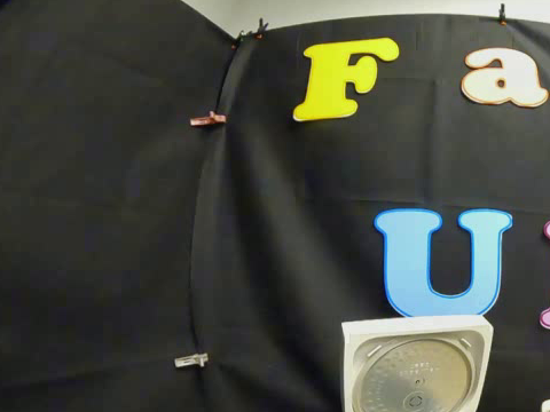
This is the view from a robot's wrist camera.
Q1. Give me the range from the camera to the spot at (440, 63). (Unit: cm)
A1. Around 88 cm.

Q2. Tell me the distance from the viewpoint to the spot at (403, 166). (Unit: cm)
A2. Around 86 cm.

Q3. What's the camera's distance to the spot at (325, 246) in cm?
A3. Around 90 cm.

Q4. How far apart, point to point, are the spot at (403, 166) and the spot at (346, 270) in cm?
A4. Around 32 cm.

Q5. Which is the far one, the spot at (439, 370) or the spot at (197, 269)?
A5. The spot at (197, 269).

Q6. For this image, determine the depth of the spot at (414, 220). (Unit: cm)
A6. Around 82 cm.

